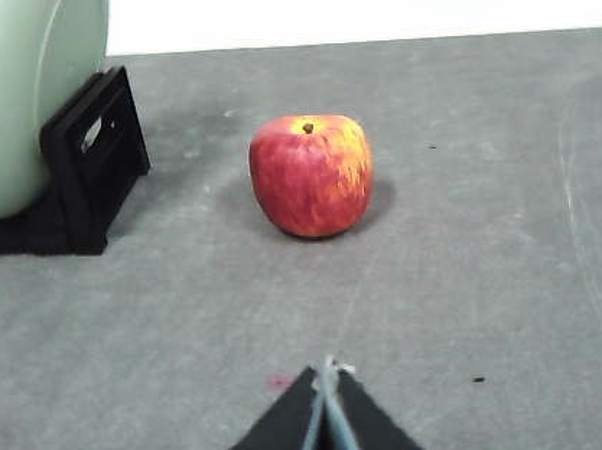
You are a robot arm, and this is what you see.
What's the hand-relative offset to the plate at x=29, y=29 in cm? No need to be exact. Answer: Left: 15 cm, up: 6 cm, forward: 24 cm.
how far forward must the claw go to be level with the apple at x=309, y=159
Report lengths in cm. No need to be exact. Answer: 25 cm.
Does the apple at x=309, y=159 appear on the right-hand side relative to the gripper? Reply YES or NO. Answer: NO.
